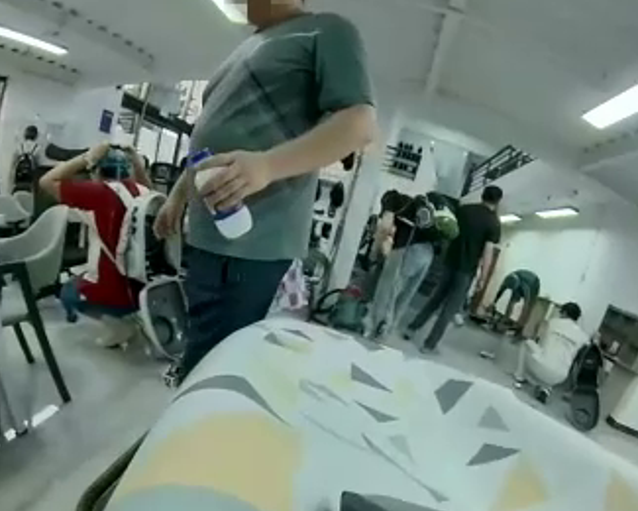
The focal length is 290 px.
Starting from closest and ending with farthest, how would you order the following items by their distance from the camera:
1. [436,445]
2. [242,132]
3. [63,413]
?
[436,445] < [242,132] < [63,413]

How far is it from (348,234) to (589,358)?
3.026 metres

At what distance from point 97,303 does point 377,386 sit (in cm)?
160.4

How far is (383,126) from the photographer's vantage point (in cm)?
367.1

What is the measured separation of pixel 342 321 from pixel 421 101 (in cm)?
281.1

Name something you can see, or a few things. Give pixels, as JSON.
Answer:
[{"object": "cloth", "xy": [326, 421]}]

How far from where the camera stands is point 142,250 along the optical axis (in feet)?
4.471

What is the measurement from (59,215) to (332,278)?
3.040 metres

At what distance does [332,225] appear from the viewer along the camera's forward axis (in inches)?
130.62

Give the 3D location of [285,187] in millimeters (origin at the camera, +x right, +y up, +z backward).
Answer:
(-76, 159, -712)

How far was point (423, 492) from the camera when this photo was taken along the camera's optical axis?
25.4 centimetres

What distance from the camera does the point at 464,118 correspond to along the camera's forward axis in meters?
3.485

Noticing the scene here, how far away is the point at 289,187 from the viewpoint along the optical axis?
71.8 centimetres

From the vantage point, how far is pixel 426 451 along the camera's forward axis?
334 millimetres

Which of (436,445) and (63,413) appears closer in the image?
(436,445)

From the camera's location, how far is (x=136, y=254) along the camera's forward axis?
1.352m

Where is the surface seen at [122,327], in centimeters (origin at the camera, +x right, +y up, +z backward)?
(-119.7, -37.3, -157.3)

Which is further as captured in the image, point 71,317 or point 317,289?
point 317,289
